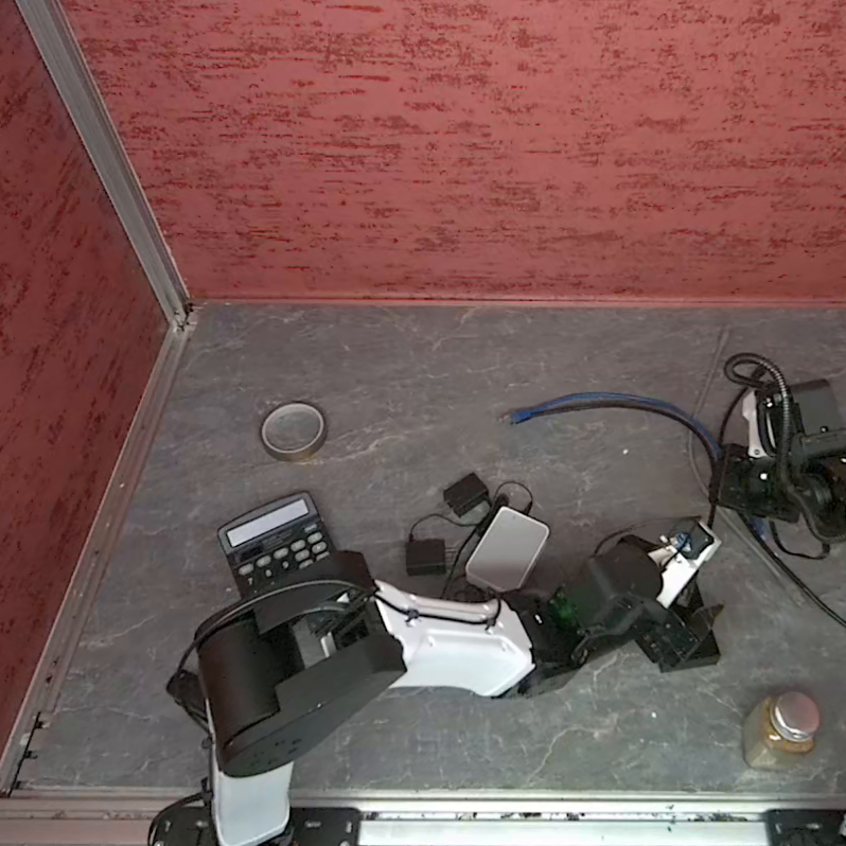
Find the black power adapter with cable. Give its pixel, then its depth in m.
(424, 557), 0.957 m
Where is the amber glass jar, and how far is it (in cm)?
(779, 727), 73.4 cm
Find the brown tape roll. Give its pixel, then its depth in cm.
(293, 430), 108.4 cm
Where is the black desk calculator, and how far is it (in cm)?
(284, 541), 94.4 cm
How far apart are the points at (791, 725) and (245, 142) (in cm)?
95.8
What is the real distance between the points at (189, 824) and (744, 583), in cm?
66.0
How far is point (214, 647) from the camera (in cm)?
49.6
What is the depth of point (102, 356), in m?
1.062
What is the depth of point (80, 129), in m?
0.997
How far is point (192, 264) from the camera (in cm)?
121.7
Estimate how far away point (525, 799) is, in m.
0.801
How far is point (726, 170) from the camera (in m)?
1.070
